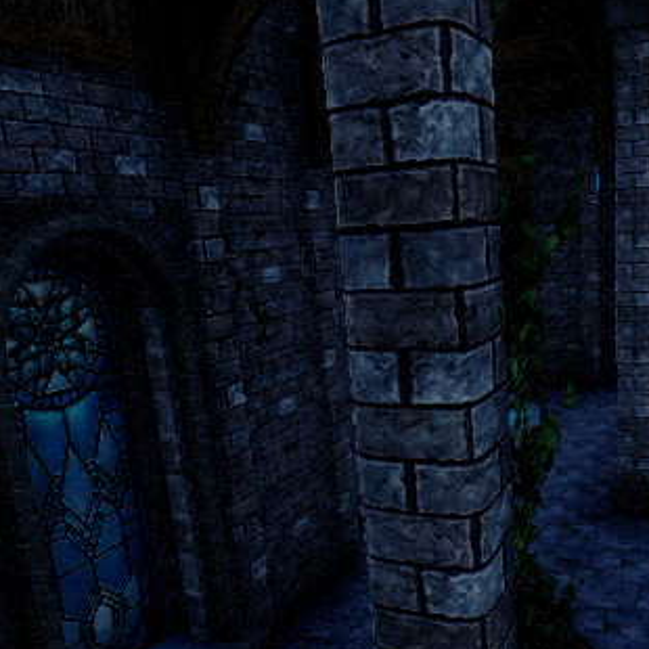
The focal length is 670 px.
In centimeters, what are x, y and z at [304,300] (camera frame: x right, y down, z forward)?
(-18, -26, 824)

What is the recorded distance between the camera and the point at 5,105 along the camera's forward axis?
204 inches

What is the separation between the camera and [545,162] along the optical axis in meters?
16.8

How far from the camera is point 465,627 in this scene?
2288 mm

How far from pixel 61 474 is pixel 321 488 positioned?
342cm

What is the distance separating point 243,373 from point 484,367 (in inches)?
205

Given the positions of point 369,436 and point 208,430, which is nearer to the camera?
point 369,436

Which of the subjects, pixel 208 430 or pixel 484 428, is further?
pixel 208 430

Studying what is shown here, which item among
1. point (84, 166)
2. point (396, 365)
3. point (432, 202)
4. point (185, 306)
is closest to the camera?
point (432, 202)

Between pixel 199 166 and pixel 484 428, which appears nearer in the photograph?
pixel 484 428

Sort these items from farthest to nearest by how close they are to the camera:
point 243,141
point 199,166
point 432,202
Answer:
1. point 243,141
2. point 199,166
3. point 432,202

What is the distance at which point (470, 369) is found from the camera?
7.17 ft

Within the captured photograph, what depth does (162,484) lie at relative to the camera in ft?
21.8

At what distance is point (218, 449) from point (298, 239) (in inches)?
106

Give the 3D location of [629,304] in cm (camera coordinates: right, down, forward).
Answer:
(433, -28, 898)

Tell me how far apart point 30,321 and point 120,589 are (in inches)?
100

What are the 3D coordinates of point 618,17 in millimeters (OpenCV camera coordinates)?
(3851, -3974, 8520)

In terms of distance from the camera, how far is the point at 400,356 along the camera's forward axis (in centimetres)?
226

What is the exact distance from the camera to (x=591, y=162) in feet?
53.1

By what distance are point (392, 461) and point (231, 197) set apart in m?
5.26

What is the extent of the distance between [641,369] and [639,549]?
8.28 ft

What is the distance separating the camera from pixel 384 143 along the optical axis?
2.19 metres

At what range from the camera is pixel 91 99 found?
5789 millimetres
